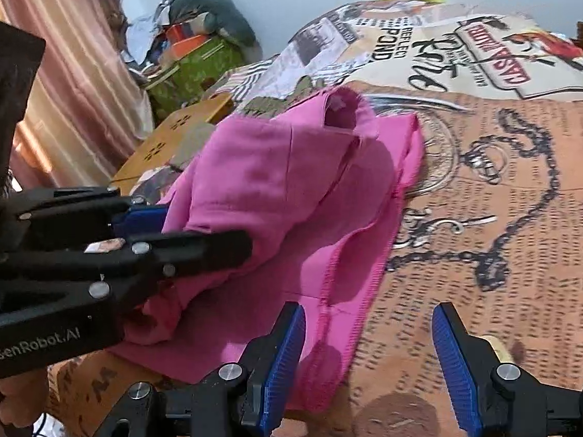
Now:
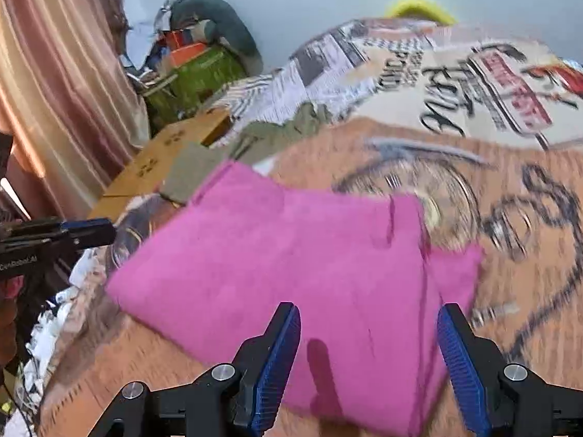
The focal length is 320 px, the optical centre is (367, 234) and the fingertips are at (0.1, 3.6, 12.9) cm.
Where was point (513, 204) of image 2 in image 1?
[490, 141]
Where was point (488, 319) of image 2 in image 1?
[467, 228]
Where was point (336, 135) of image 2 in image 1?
[331, 95]
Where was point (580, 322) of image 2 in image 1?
[554, 230]
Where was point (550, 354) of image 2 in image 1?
[526, 254]
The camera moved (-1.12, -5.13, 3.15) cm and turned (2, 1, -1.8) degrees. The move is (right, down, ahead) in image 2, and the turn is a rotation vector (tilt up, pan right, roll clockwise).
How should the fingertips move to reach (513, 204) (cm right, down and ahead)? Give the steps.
In image 1: (490, 141)
Lens distortion: too large to triangulate
Estimated depth ≈ 26.7 cm
Right of the camera ≈ 13.2 cm
Down from the camera ≈ -2.7 cm
From the fingertips = (right, down, depth) - fingertips = (13.2, -2.7, 26.7) - (0.1, 3.6, 12.9) = (13.1, -6.3, 13.8) cm
Between the fingers? no
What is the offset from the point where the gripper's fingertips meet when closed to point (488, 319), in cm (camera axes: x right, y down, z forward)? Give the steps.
In image 1: (467, 228)
Lens distortion: too large to triangulate
Estimated depth ≈ 19.9 cm
Right of the camera ≈ 8.1 cm
Down from the camera ≈ 5.7 cm
From the fingertips = (right, down, depth) - fingertips = (8.1, 5.7, 19.9) - (0.1, 3.6, 12.9) = (8.0, 2.1, 7.0) cm
Between the fingers? no
